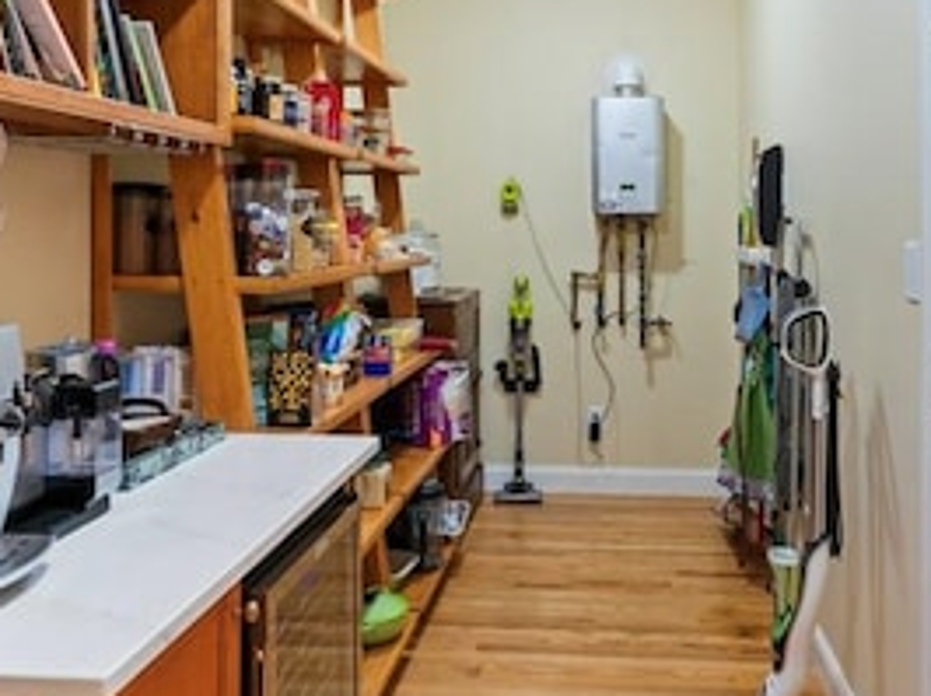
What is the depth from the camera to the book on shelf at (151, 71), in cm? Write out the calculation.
Edges: (138, 19), (164, 112)
Actual span across the view ≈ 19.2 cm
Apparent span = sqrt((164 - 138)^2 + (112 - 19)^2) = 97 px
Focal length ≈ 940 px
Depth = focal length * actual span / apparent span = 940 * 19.2 / 97 = 186.1 cm
